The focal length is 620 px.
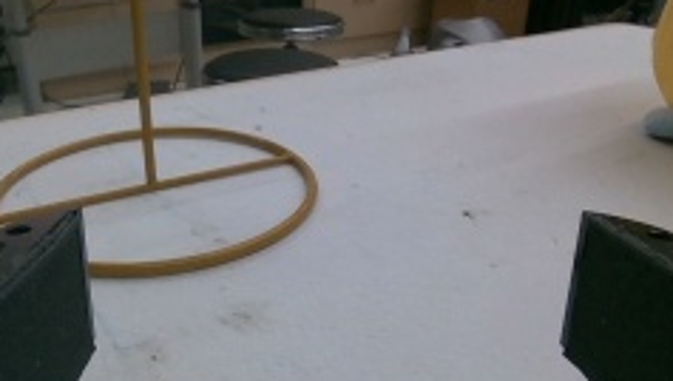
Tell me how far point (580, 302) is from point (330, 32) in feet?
5.635

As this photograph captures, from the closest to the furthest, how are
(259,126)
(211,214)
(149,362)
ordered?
(149,362), (211,214), (259,126)

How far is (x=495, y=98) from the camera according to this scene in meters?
0.472

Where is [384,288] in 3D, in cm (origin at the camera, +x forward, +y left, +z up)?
(23.9, -1.8, -3.8)

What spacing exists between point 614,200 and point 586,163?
0.153ft

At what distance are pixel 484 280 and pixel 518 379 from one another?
0.186 feet

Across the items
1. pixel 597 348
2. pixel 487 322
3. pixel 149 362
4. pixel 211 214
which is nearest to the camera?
pixel 597 348

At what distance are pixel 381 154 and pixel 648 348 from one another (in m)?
0.280

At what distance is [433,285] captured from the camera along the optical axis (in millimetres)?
243

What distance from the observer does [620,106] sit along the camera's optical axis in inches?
18.11

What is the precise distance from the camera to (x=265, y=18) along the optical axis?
5.961 ft

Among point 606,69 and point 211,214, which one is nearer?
point 211,214

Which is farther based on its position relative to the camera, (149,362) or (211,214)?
(211,214)

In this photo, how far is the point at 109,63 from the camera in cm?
185.8

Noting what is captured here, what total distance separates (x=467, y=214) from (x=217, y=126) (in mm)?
179

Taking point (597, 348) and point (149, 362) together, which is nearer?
point (597, 348)

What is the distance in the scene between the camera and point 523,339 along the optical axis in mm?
216

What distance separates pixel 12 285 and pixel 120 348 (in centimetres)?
13.9

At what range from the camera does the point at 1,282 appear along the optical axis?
2.73 inches

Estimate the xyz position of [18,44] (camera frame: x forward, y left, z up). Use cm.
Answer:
(159.1, 85.9, 39.7)

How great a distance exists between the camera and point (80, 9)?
2078 mm

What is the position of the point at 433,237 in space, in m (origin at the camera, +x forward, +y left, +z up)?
(0.278, -0.042, -0.021)

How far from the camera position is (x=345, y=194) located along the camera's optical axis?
1.025 ft
